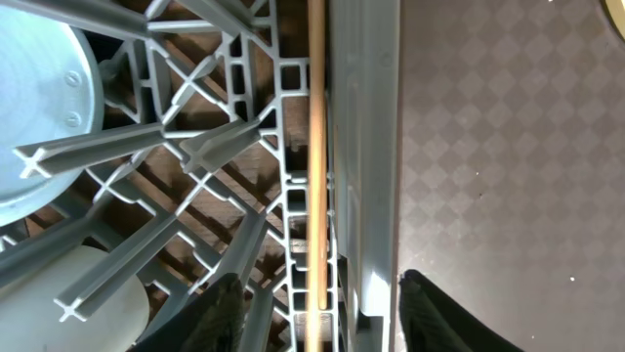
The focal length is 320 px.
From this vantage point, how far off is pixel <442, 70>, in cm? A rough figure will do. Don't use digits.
eighteen centimetres
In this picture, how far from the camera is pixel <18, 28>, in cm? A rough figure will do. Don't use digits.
ten centimetres
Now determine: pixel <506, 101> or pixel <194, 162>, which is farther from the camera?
pixel <506, 101>
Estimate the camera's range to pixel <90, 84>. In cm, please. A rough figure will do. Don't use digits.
thirteen centimetres
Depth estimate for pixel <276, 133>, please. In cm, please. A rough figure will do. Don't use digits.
seventeen centimetres
